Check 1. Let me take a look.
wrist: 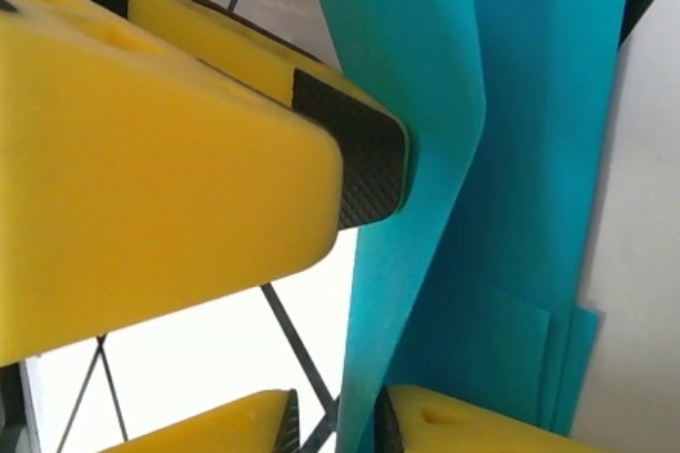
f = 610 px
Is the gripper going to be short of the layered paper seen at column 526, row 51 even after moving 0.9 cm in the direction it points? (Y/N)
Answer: Y
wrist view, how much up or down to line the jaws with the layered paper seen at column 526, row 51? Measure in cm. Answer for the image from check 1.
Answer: up: 5
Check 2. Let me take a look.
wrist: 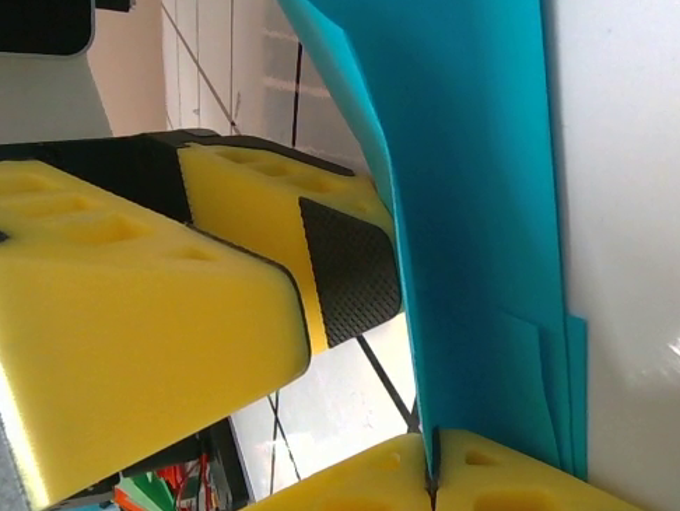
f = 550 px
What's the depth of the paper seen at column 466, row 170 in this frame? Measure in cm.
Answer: 8
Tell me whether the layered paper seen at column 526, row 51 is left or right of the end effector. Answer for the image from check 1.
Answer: right
